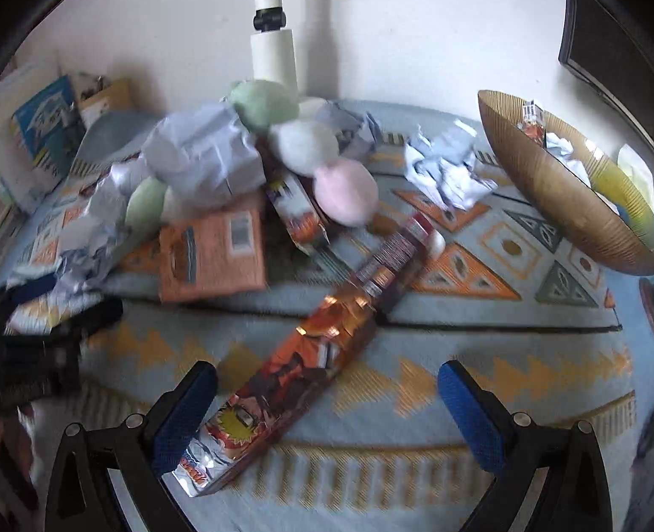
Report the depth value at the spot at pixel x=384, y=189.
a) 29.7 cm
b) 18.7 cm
b)
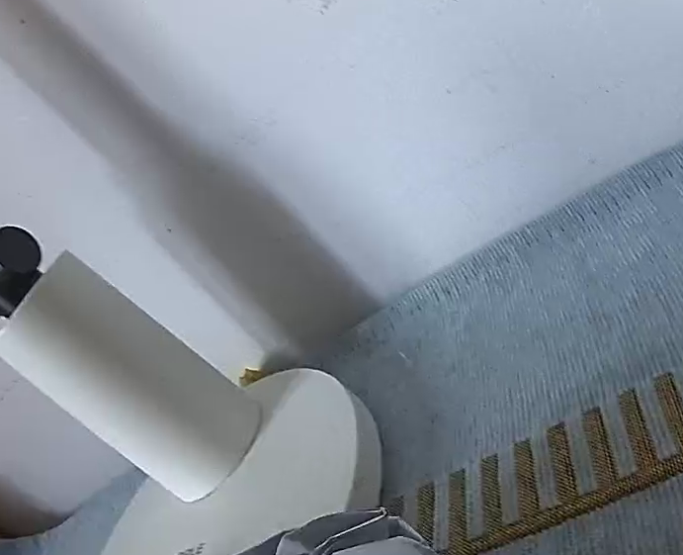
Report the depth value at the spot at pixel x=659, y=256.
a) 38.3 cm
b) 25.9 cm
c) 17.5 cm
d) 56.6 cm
c)
